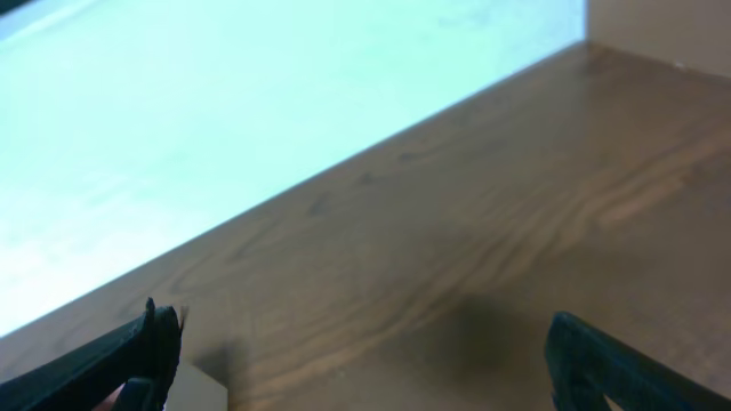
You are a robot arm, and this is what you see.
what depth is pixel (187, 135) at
54.8 cm

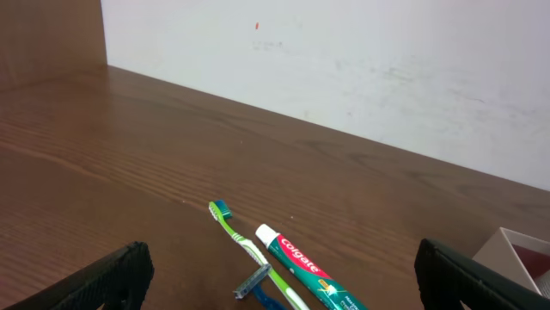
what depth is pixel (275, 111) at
63.2 cm

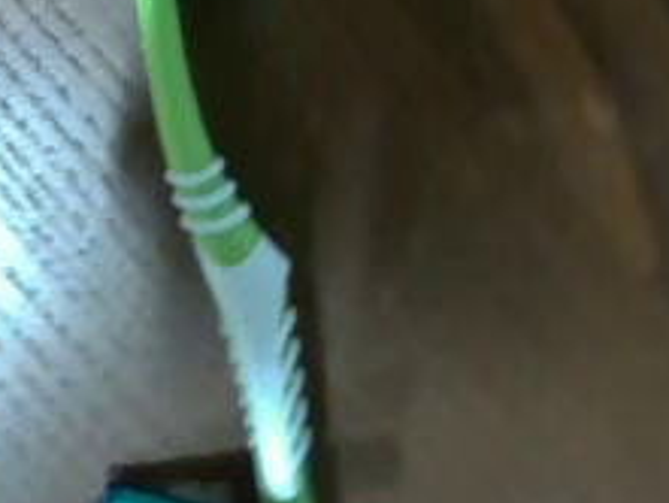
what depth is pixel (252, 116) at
14.1 cm

